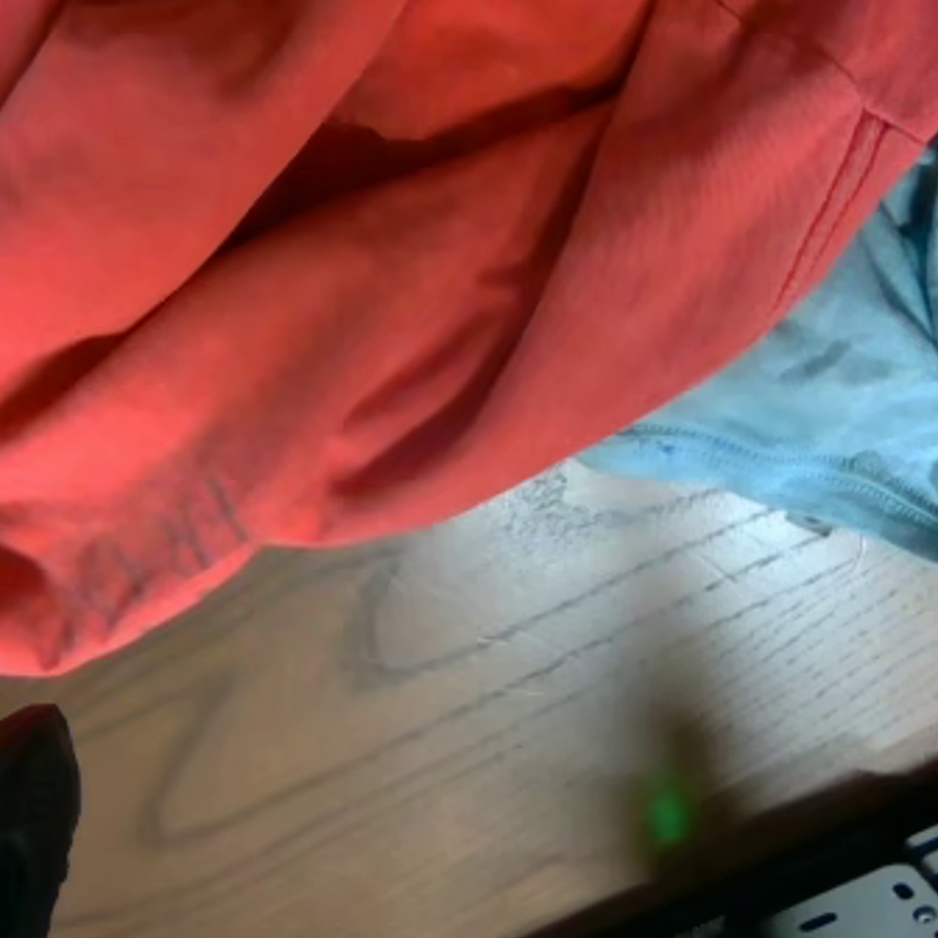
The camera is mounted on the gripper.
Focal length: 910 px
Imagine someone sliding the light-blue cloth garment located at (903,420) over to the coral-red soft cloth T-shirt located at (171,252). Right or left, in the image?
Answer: Left.
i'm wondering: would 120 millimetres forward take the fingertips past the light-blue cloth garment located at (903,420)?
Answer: Nope.
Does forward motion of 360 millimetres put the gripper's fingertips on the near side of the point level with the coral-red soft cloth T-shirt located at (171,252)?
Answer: Nope.
